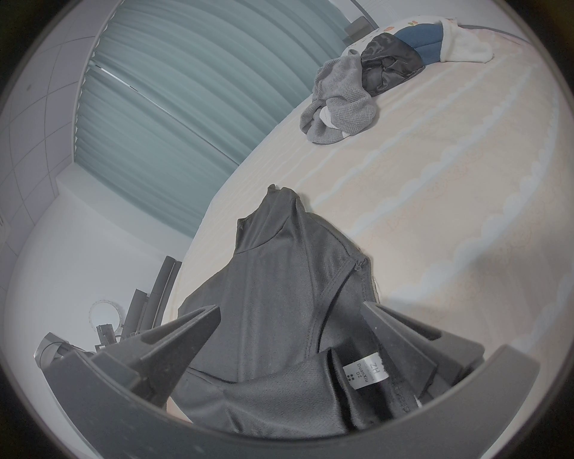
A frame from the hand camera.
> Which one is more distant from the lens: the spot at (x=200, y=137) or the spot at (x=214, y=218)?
spot at (x=200, y=137)
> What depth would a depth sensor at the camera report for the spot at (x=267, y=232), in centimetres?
25.0
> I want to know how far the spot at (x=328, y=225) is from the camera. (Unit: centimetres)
16.4
